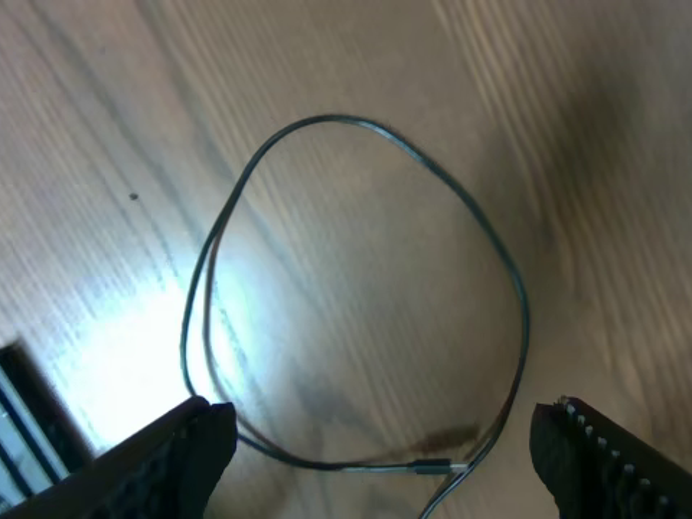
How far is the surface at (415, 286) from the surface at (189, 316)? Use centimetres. 17.0
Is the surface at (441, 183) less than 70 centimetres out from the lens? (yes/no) Yes.
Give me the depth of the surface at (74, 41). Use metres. 0.344
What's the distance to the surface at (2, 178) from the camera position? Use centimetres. 35.0
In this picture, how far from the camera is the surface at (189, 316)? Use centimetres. 35.7
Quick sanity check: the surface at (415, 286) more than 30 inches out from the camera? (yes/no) No.
